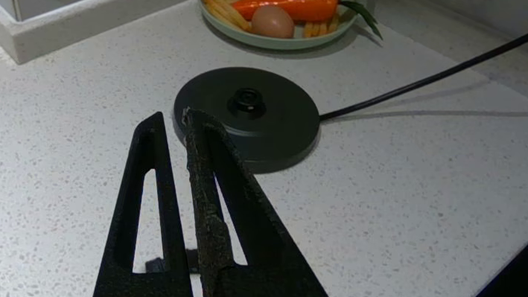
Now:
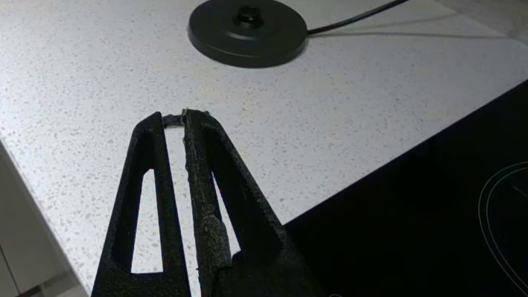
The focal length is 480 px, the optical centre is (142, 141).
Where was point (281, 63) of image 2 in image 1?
[291, 165]
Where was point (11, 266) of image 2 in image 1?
out of view
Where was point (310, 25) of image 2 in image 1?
[321, 108]
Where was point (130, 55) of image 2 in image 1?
[103, 159]
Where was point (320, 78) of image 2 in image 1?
[342, 186]
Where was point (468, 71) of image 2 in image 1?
[519, 165]
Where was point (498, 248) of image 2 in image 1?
out of view
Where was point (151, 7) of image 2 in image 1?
[126, 84]
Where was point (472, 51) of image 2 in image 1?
[518, 136]
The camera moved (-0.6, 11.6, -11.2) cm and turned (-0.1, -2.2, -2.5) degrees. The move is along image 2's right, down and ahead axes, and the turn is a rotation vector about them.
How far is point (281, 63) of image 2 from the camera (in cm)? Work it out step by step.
In image 1: (291, 165)
Lens distortion: small
Without the rotation = (291, 165) rotated by (0.1, 2.2, 2.5) degrees = (310, 171)
Shift in y = 171 − 63 = 108 px
Pixels from centre = 171 − 141 = 30 px
Depth = (focal length × move down − pixels from centre × move ahead) ÷ shift = (480 × 11.6 − 30 × (-11.2)) ÷ 108 = (5568 − (-336)) ÷ 108 = 5904 ÷ 108 = 54.7 cm
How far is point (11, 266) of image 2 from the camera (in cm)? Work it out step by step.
In image 1: out of view, so can't triangulate
Depth ≈ 105.5 cm
